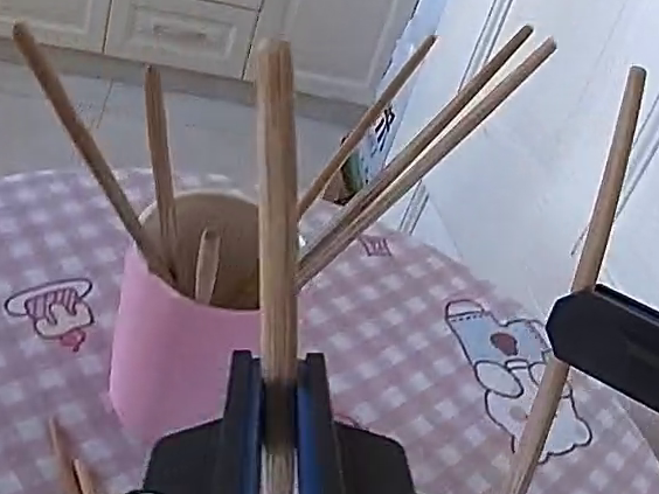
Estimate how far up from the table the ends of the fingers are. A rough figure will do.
The drop is 0.20 m.
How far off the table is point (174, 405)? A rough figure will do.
It's 0.04 m up.
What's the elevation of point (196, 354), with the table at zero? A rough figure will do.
It's 0.08 m up.
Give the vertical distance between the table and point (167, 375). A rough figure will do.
It's 0.06 m up.
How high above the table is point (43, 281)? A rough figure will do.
Its height is 0.00 m.
